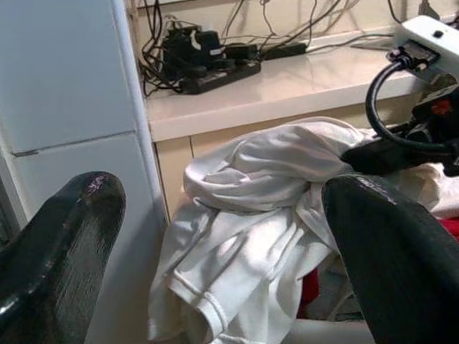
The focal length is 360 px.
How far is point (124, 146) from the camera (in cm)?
36.3
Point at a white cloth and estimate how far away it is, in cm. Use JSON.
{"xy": [249, 231], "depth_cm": 29.7}
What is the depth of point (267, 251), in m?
0.28
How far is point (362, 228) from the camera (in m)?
0.08
